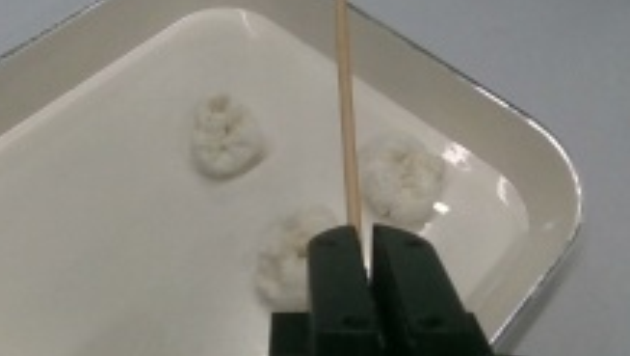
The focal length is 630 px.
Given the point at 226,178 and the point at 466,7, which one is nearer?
the point at 226,178

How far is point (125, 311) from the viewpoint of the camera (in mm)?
154

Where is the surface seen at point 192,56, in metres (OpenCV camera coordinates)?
(-0.040, -0.039, 0.208)

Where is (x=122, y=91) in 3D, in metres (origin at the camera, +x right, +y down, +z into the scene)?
(-0.060, -0.027, 0.197)

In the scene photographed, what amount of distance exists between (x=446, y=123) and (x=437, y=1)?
0.07 meters

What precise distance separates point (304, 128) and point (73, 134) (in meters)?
0.07

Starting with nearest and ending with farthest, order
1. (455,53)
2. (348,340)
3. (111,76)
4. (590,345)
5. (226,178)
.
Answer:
(348,340), (590,345), (226,178), (111,76), (455,53)

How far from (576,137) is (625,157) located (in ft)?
0.05

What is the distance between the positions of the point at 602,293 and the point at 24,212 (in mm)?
159

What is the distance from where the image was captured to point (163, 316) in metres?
0.15

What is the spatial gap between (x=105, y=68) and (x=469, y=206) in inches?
4.76

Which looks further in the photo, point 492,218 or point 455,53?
point 455,53

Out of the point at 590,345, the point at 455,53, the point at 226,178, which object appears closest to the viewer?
the point at 590,345

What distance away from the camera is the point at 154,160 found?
0.598 ft

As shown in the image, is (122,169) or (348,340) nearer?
(348,340)

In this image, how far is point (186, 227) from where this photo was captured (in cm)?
17.0

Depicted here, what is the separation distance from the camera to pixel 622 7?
9.55 inches

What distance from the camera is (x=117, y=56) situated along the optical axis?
20.4cm

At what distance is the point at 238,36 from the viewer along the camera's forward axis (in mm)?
215

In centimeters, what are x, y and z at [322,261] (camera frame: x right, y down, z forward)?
(0.1, 1.3, 9.3)

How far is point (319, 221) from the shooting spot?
16.1cm

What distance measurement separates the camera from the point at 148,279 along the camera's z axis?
0.524 ft

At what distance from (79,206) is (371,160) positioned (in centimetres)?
8.2
